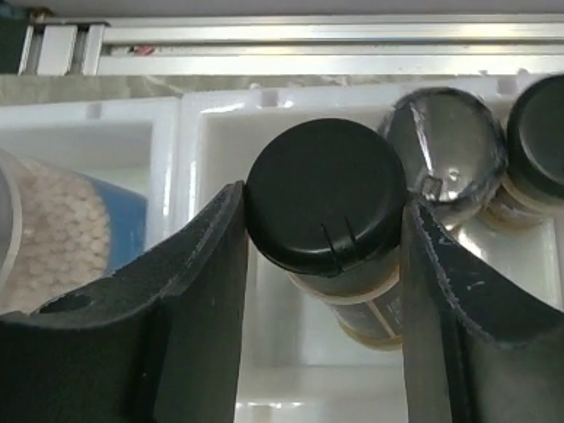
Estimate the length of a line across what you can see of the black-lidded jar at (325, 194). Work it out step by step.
Physical size ≈ 4.7 cm
Edges: (321, 299), (328, 118)
Apparent size = √((328 - 321)² + (299 - 118)²) = 181 px
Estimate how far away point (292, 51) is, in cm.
32.6
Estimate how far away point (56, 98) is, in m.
0.316
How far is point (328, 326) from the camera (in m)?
0.269
